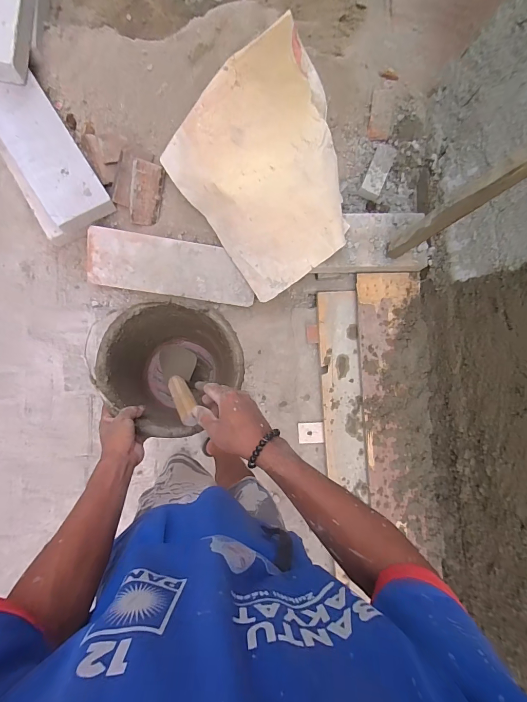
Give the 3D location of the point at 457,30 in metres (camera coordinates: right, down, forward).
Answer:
(0.749, -1.240, 1.288)

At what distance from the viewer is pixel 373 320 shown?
118.3cm

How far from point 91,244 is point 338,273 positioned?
840mm

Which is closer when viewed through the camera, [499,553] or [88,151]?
[499,553]

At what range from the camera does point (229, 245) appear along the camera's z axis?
1.104m

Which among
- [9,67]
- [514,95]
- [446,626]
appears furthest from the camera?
[9,67]

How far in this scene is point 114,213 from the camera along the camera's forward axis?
1.104 metres

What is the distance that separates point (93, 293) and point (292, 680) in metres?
1.205

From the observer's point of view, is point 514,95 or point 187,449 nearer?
point 514,95

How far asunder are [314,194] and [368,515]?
94.7cm

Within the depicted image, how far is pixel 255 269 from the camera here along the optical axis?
3.707ft

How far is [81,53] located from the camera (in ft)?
3.359

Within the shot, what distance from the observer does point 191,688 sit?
0.609 feet

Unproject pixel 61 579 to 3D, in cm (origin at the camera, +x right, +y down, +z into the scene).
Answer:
(-22.0, 24.9, 36.3)

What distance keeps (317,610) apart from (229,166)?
1053 millimetres

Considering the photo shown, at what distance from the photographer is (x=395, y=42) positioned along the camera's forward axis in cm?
125.1

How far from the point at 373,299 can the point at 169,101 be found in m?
0.891

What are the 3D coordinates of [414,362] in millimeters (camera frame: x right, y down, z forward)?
(533, 41, 1174)

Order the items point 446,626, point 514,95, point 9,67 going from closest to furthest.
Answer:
point 446,626
point 514,95
point 9,67

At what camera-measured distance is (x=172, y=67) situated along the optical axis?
954 millimetres

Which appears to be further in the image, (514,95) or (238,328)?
(238,328)

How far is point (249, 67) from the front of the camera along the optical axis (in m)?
0.907

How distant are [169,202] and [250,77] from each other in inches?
16.62
